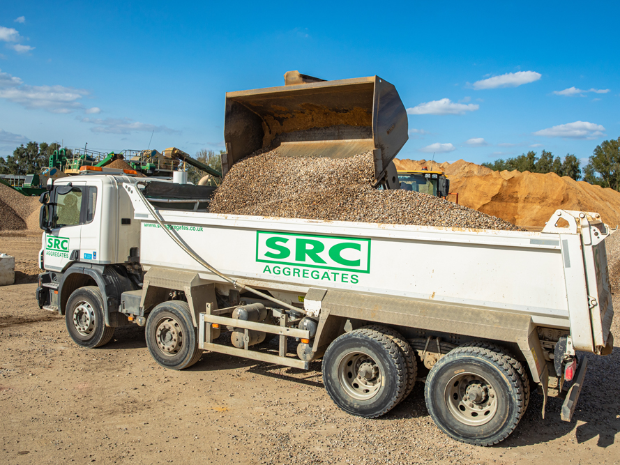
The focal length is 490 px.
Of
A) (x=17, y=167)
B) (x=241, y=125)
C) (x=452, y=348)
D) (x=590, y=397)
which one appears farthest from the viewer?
(x=17, y=167)

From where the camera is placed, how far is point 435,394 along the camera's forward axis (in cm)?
418

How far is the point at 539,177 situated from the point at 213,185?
23.6 m

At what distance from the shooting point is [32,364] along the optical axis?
5.92 meters

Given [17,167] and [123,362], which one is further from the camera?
[17,167]

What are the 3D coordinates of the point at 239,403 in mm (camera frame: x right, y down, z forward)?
(-706, 1712, 4929)

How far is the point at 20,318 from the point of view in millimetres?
8204

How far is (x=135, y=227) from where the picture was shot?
6.62 meters

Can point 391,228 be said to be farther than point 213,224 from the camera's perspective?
No

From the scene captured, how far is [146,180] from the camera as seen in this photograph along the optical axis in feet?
21.4

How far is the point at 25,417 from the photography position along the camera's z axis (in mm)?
4472

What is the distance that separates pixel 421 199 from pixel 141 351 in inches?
164

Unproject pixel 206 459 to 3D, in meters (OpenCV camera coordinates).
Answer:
(-0.80, 1.76, 3.81)

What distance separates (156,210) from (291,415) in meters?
2.98

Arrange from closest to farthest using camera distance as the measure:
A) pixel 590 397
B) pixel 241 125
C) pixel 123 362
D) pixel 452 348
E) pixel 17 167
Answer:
1. pixel 452 348
2. pixel 590 397
3. pixel 123 362
4. pixel 241 125
5. pixel 17 167

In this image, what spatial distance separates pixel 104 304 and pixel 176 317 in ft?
3.94

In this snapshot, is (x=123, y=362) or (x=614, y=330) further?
(x=614, y=330)

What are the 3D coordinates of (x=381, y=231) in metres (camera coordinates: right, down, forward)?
(0.65, -0.01, 4.47)

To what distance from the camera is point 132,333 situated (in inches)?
294

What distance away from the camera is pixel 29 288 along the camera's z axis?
35.6 ft

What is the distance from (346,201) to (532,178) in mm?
24146

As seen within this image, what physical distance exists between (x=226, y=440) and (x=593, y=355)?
519cm

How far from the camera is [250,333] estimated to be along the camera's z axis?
17.3 ft
